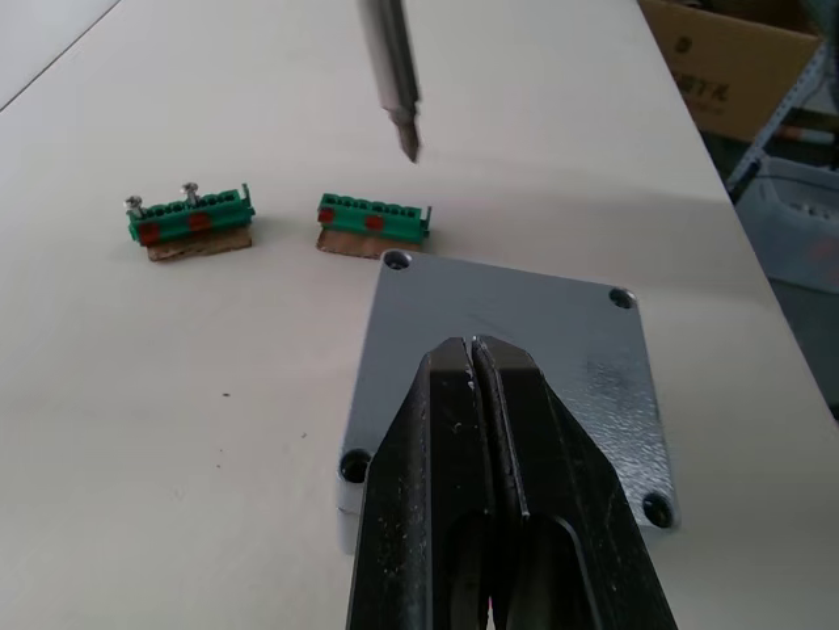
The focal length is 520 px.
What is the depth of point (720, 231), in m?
0.282
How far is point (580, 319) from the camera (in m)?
0.149
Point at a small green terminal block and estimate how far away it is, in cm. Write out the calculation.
Location: (380, 219)
Endpoints: (319, 210), (428, 226)
Size in pixels = √((428 - 319)² + (226 - 210)²) = 110 px
Actual size ≈ 4.8 cm
Distance = focal length × actual size / size in pixels = 520 × 4.8 / 110 = 22.7 cm
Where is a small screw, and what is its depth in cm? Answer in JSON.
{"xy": [190, 187], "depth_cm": 20.9}
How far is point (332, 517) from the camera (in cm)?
16.2
